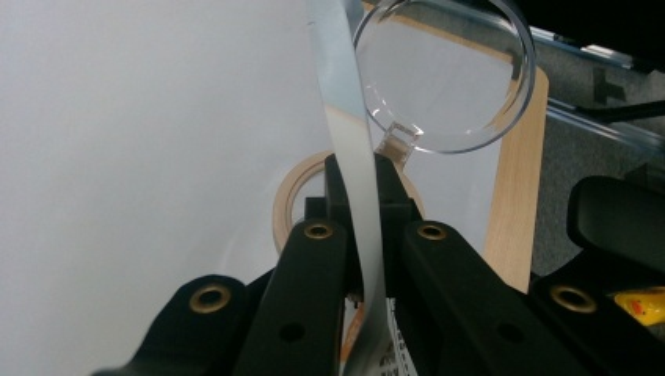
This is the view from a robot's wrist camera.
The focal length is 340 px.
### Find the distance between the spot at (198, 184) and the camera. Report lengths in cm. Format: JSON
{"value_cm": 27.2}

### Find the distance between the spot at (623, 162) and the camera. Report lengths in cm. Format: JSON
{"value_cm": 115.6}

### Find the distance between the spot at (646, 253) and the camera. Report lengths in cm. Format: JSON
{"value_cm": 32.1}

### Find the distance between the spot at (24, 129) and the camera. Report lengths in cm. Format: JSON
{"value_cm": 27.4}

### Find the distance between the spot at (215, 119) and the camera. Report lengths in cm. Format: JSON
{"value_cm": 29.9}

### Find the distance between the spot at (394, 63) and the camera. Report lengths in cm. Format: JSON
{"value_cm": 15.9}

